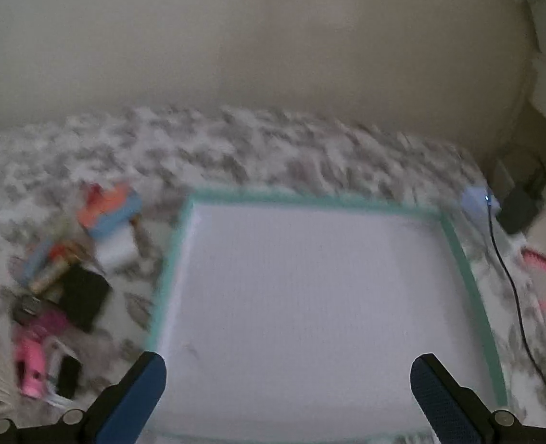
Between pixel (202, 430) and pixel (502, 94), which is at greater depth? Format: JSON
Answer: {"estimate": "pixel (502, 94)"}
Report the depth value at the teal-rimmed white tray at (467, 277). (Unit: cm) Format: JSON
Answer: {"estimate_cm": 25.5}
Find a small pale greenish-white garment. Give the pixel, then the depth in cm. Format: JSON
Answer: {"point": null, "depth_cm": null}
